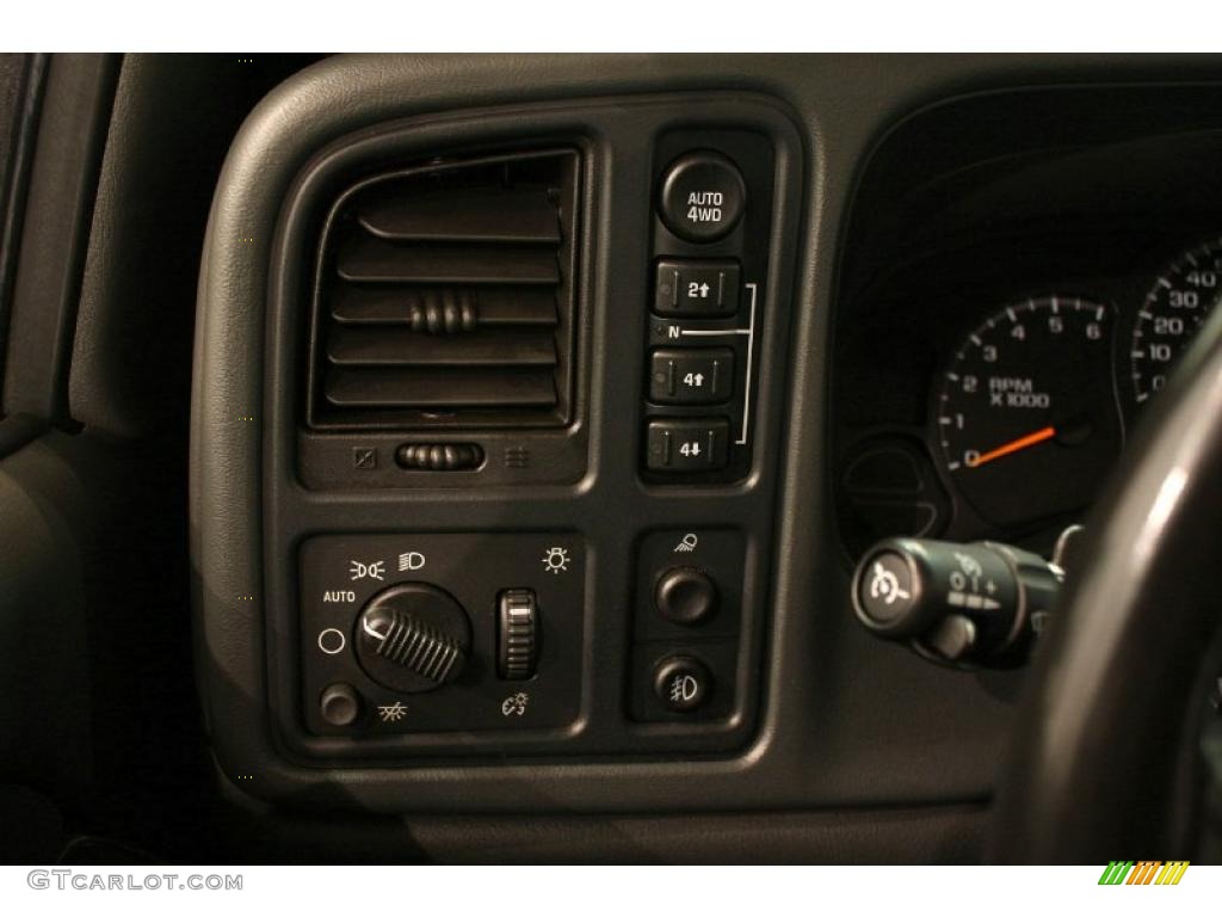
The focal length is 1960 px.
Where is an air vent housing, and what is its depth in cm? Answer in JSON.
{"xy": [450, 299], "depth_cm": 71.7}
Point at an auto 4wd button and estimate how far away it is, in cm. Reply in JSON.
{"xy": [702, 197], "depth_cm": 70.3}
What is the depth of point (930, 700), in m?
0.766
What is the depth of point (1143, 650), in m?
0.486
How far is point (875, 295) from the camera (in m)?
0.782
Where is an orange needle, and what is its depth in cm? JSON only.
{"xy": [1014, 447], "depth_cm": 79.2}
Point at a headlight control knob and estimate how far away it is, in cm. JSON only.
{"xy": [413, 638], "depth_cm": 71.9}
